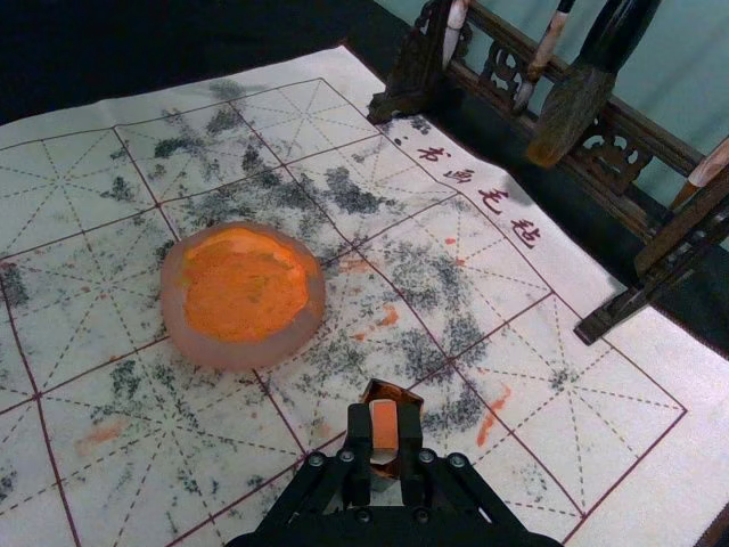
Of the two, the block at (386, 425) and the spot at pixel (336, 201), the farther is the spot at pixel (336, 201).
Measured from the camera, the spot at pixel (308, 253) is 28.0 centimeters away.
Of the spot at pixel (366, 194) and the spot at pixel (296, 352), the more remote from the camera is the spot at pixel (366, 194).
The distance from the camera to the spot at pixel (432, 230) is 31.7 centimeters.
The depth of the spot at pixel (411, 334) is 26.8 centimeters.
The z-distance from the camera to the spot at pixel (329, 405) is 23.8 centimeters.
